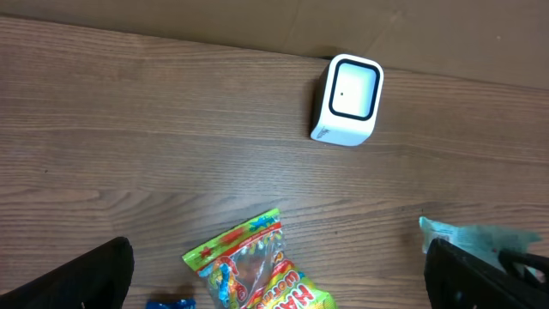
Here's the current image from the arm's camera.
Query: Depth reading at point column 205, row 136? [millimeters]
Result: ~430 millimetres.
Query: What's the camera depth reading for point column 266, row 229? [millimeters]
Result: ~384 millimetres.
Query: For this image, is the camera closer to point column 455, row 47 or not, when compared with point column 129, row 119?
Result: No.
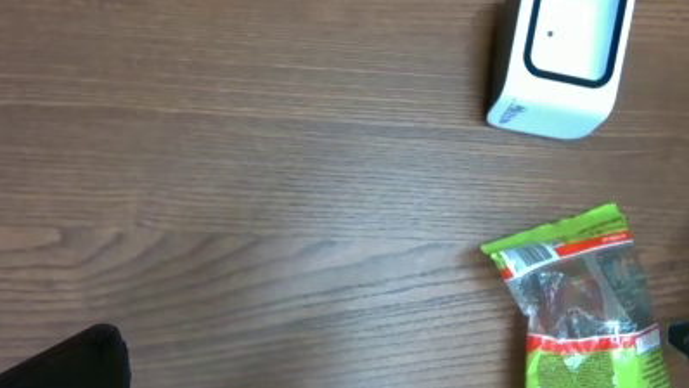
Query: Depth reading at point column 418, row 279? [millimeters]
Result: ~425 millimetres.
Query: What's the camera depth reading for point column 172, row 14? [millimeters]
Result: ~446 millimetres.
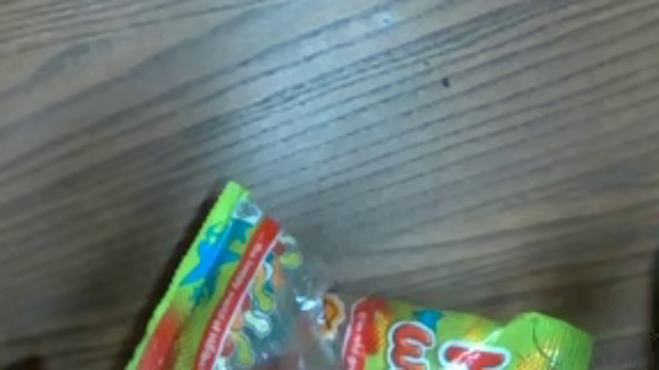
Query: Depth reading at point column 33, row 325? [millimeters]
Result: ~336 millimetres.
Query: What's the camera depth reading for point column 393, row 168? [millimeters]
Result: ~354 millimetres.
